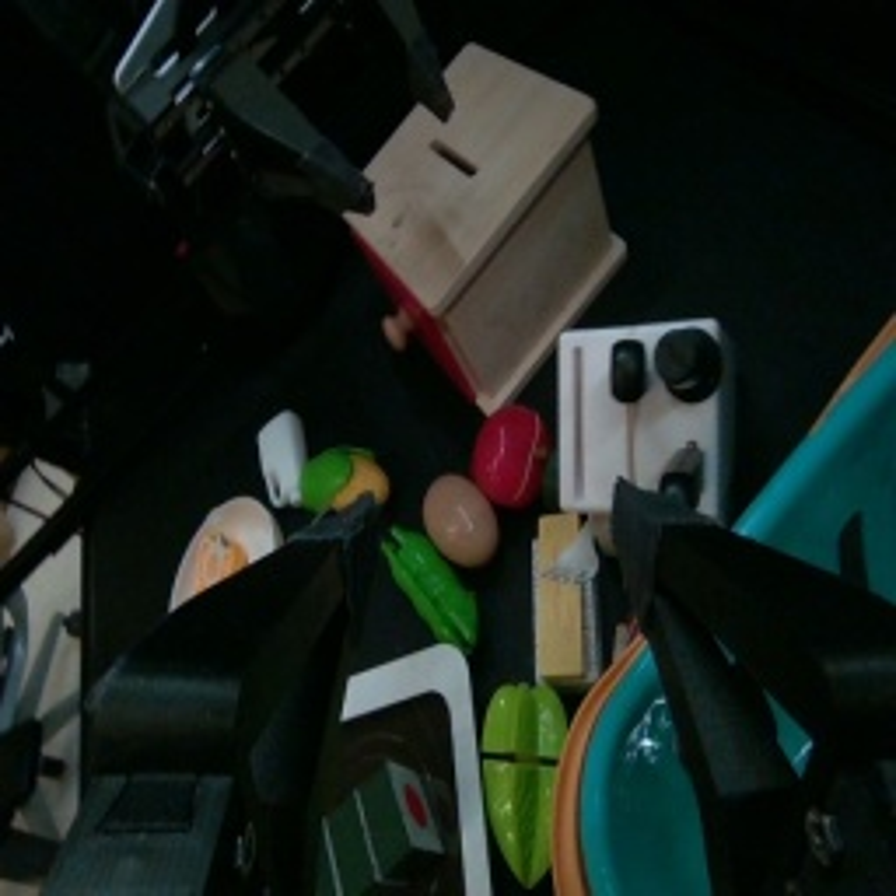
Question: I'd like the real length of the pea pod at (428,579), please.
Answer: 8.6 centimetres

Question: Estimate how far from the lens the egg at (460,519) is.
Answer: 36.5 centimetres

